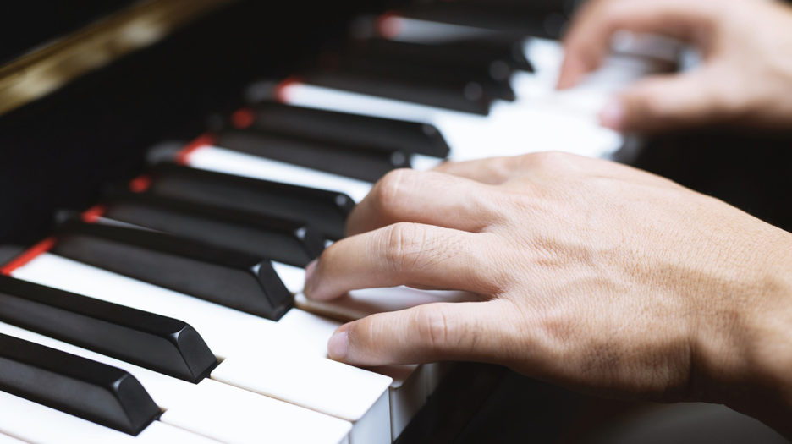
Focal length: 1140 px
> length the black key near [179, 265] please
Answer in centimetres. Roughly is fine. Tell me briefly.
Best guess, 9 cm.
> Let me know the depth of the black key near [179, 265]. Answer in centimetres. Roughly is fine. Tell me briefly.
Approximately 42 cm.
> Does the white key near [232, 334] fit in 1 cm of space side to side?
No
